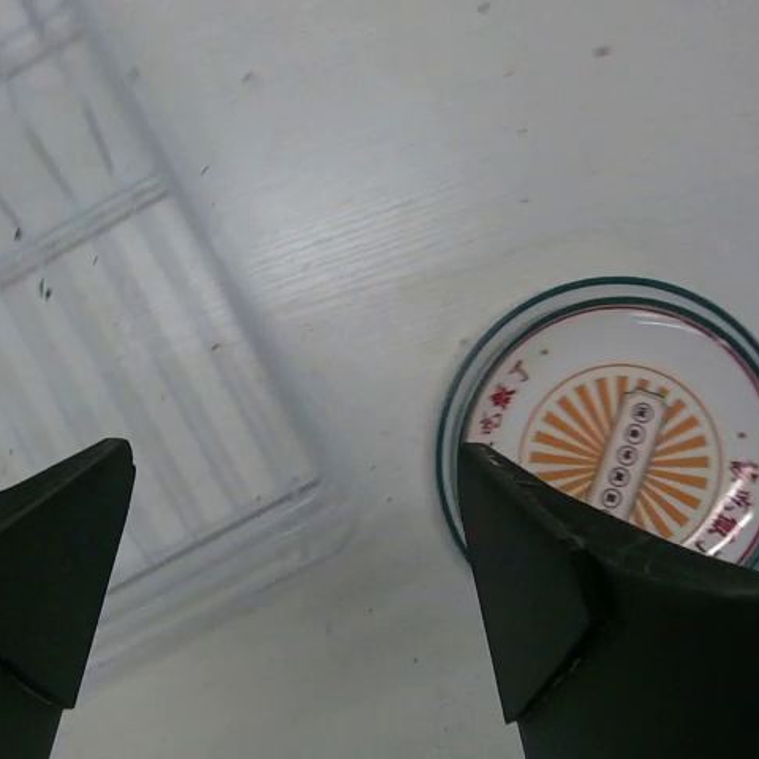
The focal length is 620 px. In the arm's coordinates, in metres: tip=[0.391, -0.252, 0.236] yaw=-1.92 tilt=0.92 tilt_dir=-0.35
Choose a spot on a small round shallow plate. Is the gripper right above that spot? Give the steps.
Small round shallow plate: at (619, 386)
Where the gripper would land: (305, 427)
Error right in the image ≈ 0.179 m
Error up in the image ≈ 0.024 m
Image right, in the arm's axes = (cos(yaw), sin(yaw)) = (cos(-1.92), sin(-1.92)) = (-0.342, -0.940)
Image up, in the arm's axes = (-sin(yaw), cos(yaw)) = (0.940, -0.342)
Move = error right × image right + error up × image up = 0.179 × (-0.342, -0.940) + 0.024 × (0.940, -0.342) = (-0.039, -0.176) m
Goal = tip + move = (0.391, -0.252) + (-0.039, -0.176) = (0.352, -0.428) m
Distance to move = √((-0.039)² + (-0.176)²) = 0.180 m
Lined up (within 0.02 m)? 0.180 ≥ 0.02, so no
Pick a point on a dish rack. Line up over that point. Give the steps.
Dish rack: at (32, 301)
Where the gripper would land: (305, 427)
Error right in the image ≈ -0.163 m
Error up in the image ≈ 0.074 m
Image right, in the arm's axes = (cos(yaw), sin(yaw)) = (cos(-1.92), sin(-1.92)) = (-0.342, -0.940)
Image up, in the arm's axes = (-sin(yaw), cos(yaw)) = (0.940, -0.342)
Move = error right × image right + error up × image up = -0.163 × (-0.342, -0.940) + 0.074 × (0.940, -0.342) = (0.125, 0.128) m
Goal = tip + move = (0.391, -0.252) + (0.125, 0.128) = (0.516, -0.124) m
Distance to move = √(0.125² + 0.128²) = 0.179 m
Lined up before moving (within 0.02 m)? 0.179 ≥ 0.02, so no
